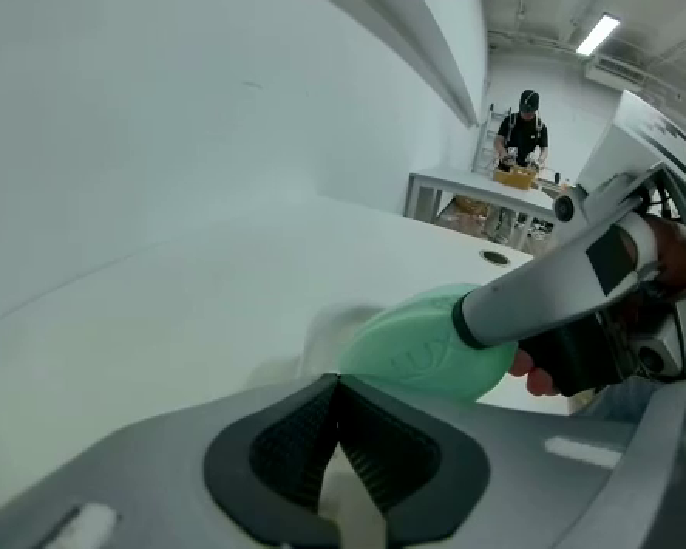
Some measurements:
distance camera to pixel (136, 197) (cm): 28.7
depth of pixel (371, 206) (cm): 104.1
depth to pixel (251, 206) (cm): 50.0
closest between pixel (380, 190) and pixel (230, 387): pixel (230, 387)
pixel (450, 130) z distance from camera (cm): 201.1
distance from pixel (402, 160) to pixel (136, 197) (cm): 121.5
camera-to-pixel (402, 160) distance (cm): 117.4
